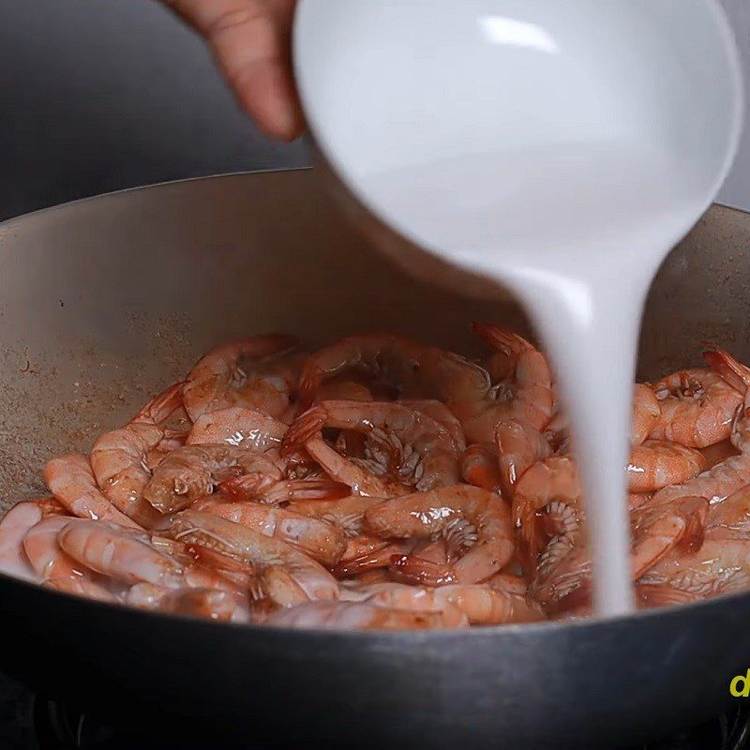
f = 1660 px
What's the spatial distance between the shrimp tail at column 421, row 571 and the stream of coconut milk at column 562, row 286?
6 in
What depth does the camera see the cooked shrimp at column 361, row 617 at?
21 in
Camera distance of the shrimp tail at column 421, row 571?
26 in
Give an estimate of the distance between the surface at column 335, row 408 and the cooked shrimp at column 361, row 617.
9 in
What is the depth value of the surface at column 39, row 254?
29 in
What's nearer the camera in this picture, the stream of coconut milk or the surface at column 502, row 555?
the stream of coconut milk
